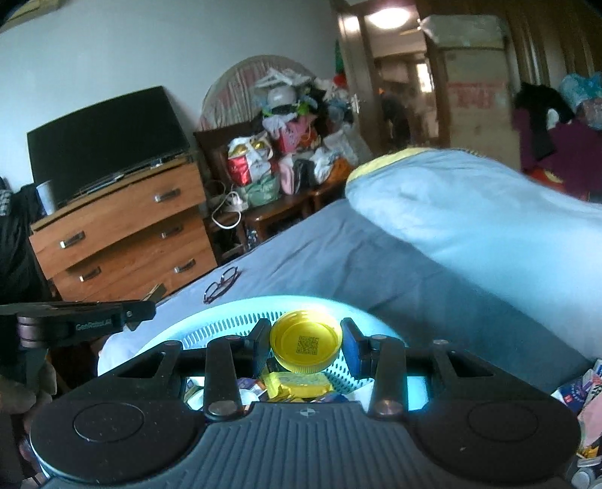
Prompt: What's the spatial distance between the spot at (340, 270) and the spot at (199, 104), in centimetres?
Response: roughly 140.5 cm

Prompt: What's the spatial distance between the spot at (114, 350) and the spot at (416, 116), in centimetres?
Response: roughly 259.2 cm

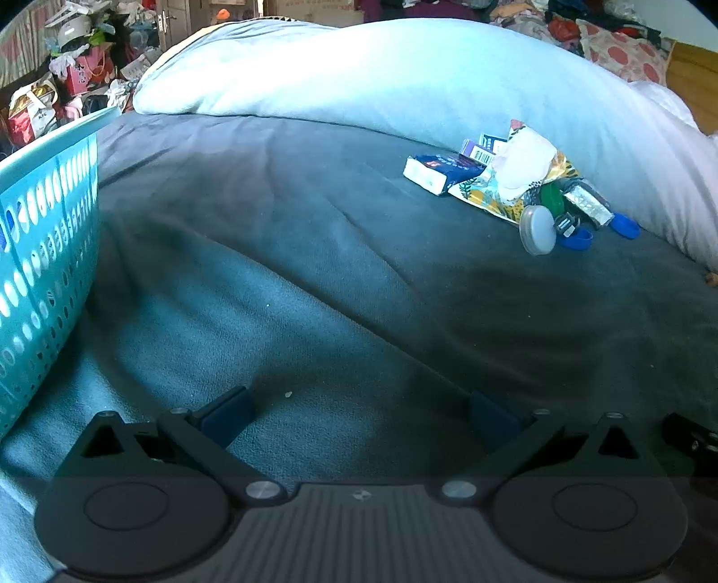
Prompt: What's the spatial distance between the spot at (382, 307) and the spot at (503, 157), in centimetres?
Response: roughly 17.1 cm

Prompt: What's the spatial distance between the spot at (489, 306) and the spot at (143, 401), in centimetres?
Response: roughly 17.8 cm

